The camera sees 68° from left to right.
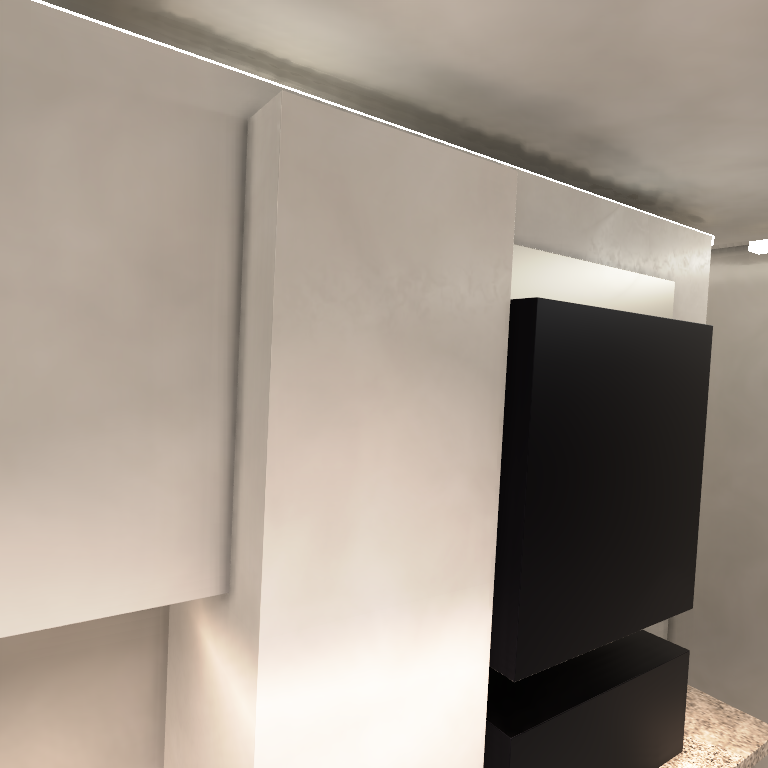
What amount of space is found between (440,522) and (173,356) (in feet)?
2.057

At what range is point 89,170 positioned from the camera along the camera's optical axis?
0.910 meters

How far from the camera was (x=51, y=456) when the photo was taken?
904 millimetres

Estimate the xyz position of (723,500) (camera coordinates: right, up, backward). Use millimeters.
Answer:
(1697, -582, -2820)

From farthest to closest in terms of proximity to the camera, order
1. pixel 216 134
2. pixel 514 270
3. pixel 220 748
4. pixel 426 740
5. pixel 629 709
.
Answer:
pixel 629 709 > pixel 514 270 > pixel 426 740 > pixel 220 748 > pixel 216 134

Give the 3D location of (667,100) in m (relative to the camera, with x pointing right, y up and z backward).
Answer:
(0.680, 0.680, -1.354)

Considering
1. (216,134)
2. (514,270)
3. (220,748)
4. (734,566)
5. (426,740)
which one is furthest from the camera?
(734,566)

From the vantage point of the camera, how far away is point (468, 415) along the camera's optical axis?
121.5 cm

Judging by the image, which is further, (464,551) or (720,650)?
(720,650)

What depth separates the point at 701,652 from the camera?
2.892 metres

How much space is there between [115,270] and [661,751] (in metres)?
1.949

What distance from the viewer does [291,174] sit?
37.37 inches

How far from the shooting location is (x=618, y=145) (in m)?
1.635

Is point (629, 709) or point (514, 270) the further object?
point (629, 709)

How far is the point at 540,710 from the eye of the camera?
1.394 m

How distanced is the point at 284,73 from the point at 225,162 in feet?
1.406

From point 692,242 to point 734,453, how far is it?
132.3 cm

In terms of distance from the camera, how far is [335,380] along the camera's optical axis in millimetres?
1022

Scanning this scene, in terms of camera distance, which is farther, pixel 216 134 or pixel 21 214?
pixel 216 134

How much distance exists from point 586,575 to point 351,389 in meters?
0.821

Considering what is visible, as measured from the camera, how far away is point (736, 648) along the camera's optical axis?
275.8cm

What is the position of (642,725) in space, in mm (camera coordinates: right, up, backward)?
(736, -972, -1606)

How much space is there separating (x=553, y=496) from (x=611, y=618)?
44.1cm
